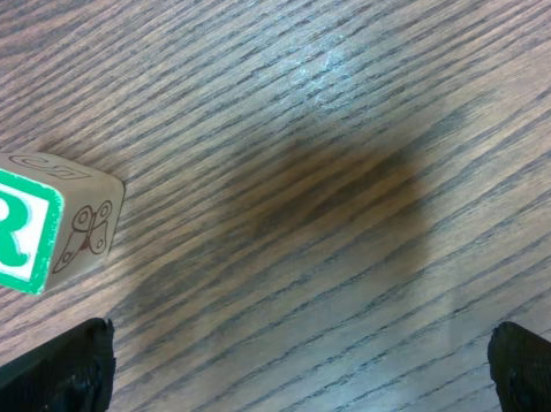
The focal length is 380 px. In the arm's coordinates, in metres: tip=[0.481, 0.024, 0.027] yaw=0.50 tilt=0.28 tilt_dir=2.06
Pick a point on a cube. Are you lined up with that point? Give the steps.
Cube: pixel (34, 204)
Going straight down, the gripper lands at: (311, 293)
Offset right in the picture ≈ -0.069 m
Offset up in the picture ≈ 0.034 m
Picture right, in the arm's axes = (cos(yaw), sin(yaw)) = (cos(0.50), sin(0.50)) = (0.878, 0.479)
Picture up, in the arm's axes = (-sin(yaw), cos(yaw)) = (-0.479, 0.878)
Move = offset right × picture right + offset up × picture up = -0.069 × (0.878, 0.479) + 0.034 × (-0.479, 0.878) = (-0.077, -0.003) m
New position = tip + move = (0.481, 0.024) + (-0.077, -0.003) = (0.404, 0.021) m
Distance to move = √((-0.077)² + (-0.003)²) = 0.077 m
Lined up (within 0.02 m)? 0.077 ≥ 0.02, so no
